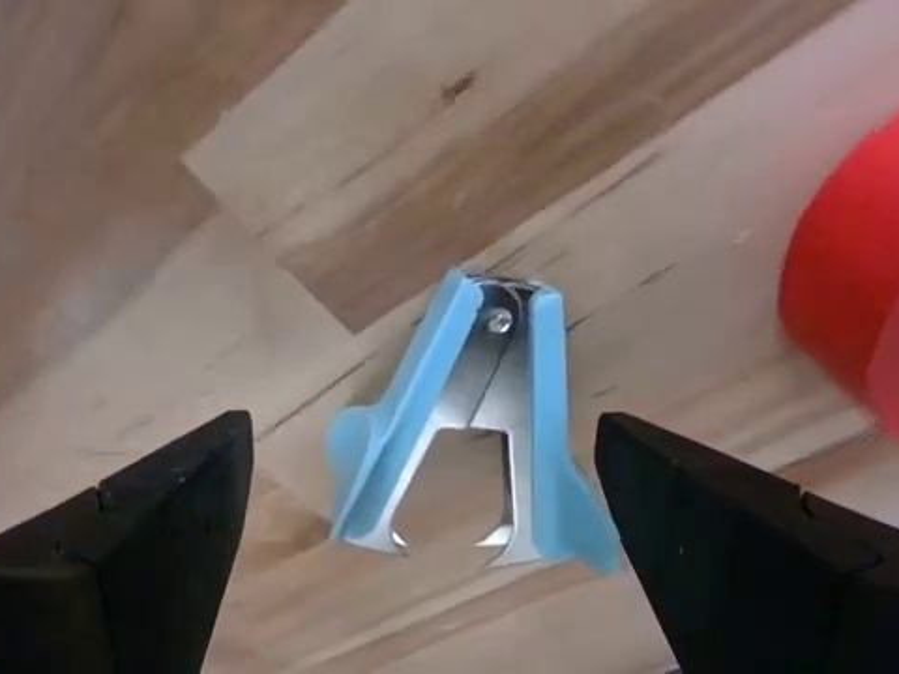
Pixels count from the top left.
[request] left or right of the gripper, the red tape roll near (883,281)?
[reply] right
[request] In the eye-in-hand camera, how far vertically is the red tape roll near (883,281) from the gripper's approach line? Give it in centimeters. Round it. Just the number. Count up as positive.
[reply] 3
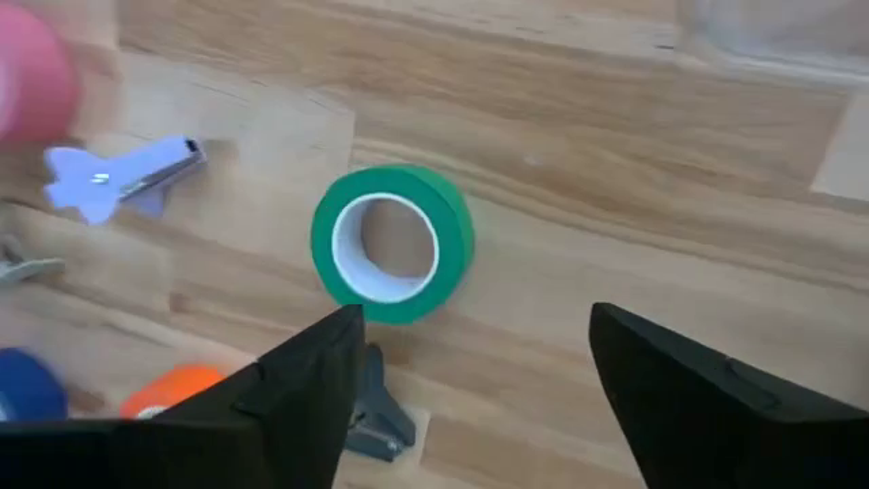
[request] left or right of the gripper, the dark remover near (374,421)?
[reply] left
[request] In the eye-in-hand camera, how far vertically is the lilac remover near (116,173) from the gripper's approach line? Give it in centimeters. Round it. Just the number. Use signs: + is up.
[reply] 2
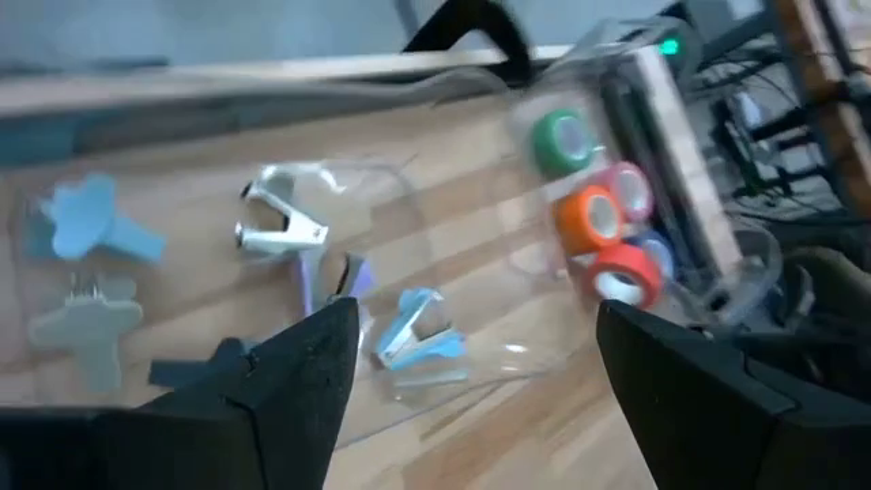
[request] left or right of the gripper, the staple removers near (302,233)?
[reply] left
